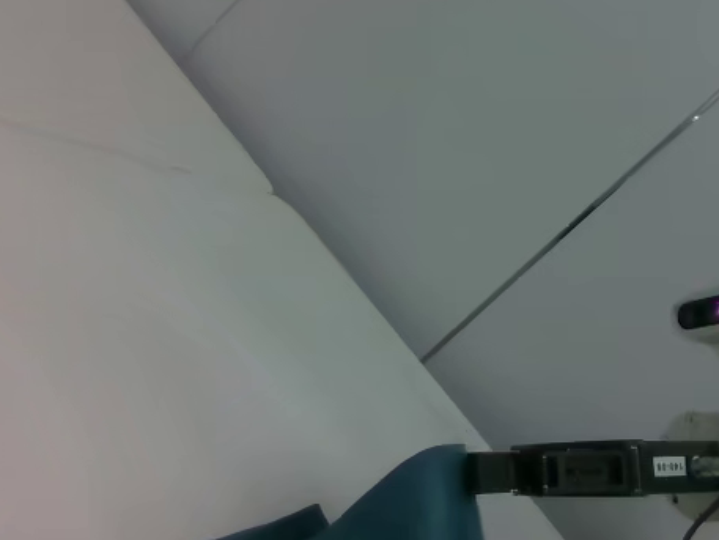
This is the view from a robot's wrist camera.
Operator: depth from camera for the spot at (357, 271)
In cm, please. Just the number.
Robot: 91.1
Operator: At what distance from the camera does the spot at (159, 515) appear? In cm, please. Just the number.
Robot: 40.2
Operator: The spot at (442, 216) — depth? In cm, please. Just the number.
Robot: 88.1
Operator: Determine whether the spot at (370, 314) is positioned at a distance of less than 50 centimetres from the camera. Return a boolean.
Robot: false
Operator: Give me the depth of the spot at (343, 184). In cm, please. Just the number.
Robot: 91.9
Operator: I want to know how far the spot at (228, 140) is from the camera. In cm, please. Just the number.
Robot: 90.7
